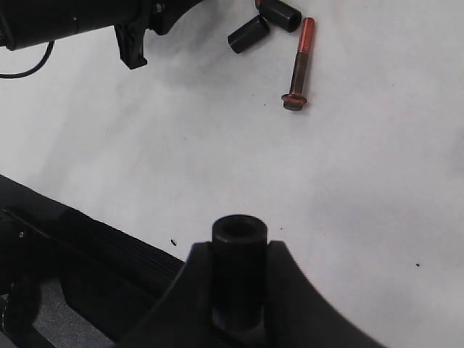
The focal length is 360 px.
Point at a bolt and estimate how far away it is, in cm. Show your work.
Location: (293, 101)
Edges: (293, 110), (303, 20)
Apparent size = √((303 - 293)² + (110 - 20)²) = 91 px
True size ≈ 7.4 cm
Distance from the camera = focal length · true size / apparent size = 360 · 7.4 / 91 = 29.3 cm
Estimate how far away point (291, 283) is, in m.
0.09
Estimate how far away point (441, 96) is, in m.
0.24
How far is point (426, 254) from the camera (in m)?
0.24
